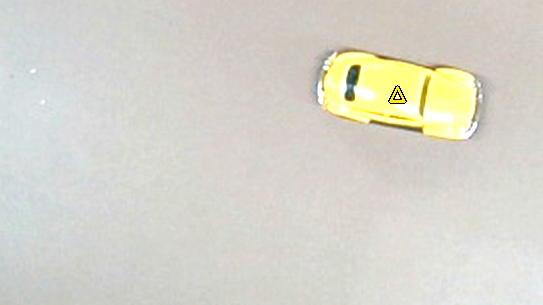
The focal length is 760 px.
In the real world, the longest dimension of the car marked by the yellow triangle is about 4.3in.
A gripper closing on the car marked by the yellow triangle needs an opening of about 1.8in.
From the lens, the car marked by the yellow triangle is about 19.7in away.
